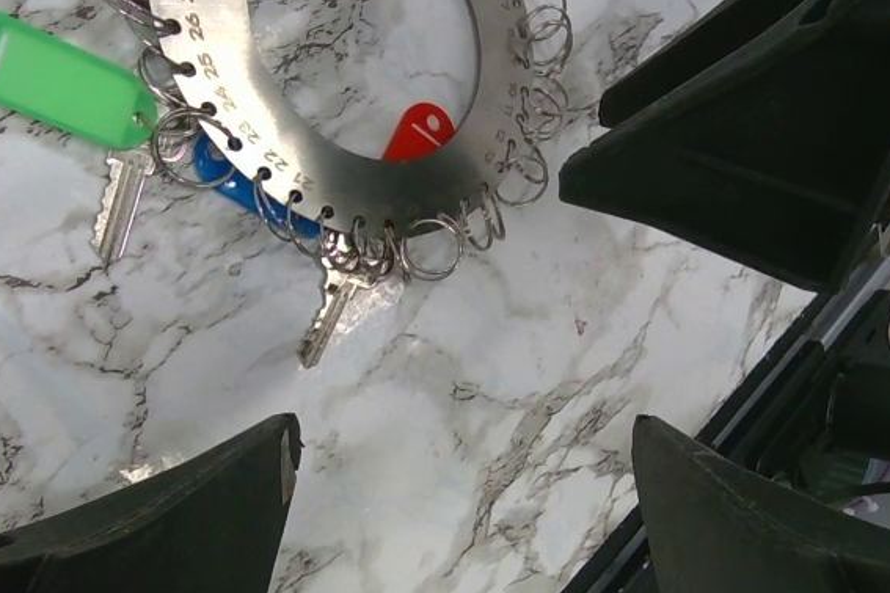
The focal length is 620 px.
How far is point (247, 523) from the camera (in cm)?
11.7
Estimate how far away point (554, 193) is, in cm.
27.1
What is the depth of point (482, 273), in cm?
25.4
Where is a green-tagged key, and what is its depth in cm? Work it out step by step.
Location: (40, 77)
Edge pixels: (45, 121), (77, 48)
Size in pixels = √((77 − 45)² + (121 − 48)²) = 80 px
Real size ≈ 2.2 cm
Distance from the camera = focal length × real size / size in pixels = 620 × 2.2 / 80 = 17.1 cm
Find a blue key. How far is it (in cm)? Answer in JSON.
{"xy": [211, 165], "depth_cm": 18.9}
